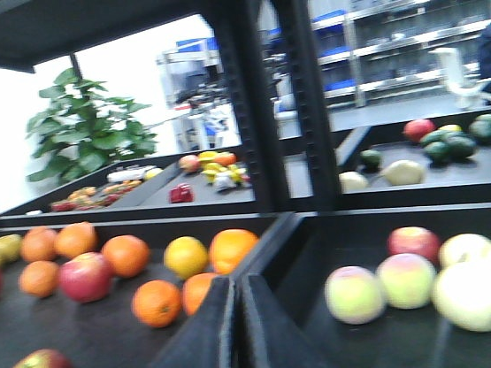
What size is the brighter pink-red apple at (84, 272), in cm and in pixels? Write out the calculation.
Actual size ~ 9.1 cm
Edges: (80, 255), (92, 300)
Size in the image = sqrt((92 - 80)**2 + (300 - 255)**2) = 47 px
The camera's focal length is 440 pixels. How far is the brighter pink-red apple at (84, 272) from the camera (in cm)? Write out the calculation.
Distance from the camera = focal length * actual size / size in the image = 440 * 9.1 / 47 = 85.2 cm
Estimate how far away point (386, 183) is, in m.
1.08
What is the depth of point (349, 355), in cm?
55.0
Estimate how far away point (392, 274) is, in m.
0.61
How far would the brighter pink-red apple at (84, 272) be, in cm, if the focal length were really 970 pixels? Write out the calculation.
Distance from the camera = focal length * actual size / size in the image = 970 * 9.1 / 47 = 187.8 cm
